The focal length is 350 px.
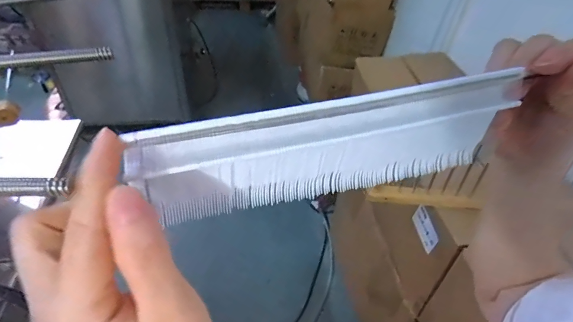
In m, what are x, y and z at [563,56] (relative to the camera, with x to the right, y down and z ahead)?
(0.165, -0.062, 0.210)

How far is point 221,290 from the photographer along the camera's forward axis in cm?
131.0

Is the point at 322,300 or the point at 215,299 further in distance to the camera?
the point at 322,300

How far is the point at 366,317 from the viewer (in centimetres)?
115.7

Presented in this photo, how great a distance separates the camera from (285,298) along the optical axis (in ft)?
4.578

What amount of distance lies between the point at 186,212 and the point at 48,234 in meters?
0.073

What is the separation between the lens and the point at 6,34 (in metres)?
1.617

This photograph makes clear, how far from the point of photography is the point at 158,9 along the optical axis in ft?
5.726

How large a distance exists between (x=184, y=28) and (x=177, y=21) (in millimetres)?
68

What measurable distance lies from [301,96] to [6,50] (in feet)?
5.186

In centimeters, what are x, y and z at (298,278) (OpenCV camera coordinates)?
(4.9, 47.7, 142.6)

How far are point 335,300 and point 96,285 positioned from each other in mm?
1463

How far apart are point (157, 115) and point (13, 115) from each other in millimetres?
1841

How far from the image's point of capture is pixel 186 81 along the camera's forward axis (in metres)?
2.043

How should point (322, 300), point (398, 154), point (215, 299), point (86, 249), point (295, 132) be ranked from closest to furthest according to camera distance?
1. point (86, 249)
2. point (295, 132)
3. point (398, 154)
4. point (215, 299)
5. point (322, 300)

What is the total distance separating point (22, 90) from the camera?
180.4 centimetres

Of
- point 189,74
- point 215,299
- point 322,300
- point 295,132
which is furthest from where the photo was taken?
point 189,74

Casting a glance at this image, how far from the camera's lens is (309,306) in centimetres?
143.0

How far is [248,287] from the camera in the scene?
53.30 inches

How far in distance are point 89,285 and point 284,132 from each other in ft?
0.366

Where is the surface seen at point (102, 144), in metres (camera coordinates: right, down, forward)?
(-0.080, -0.007, 0.152)

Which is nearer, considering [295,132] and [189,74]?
[295,132]

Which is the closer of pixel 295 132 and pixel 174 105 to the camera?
pixel 295 132
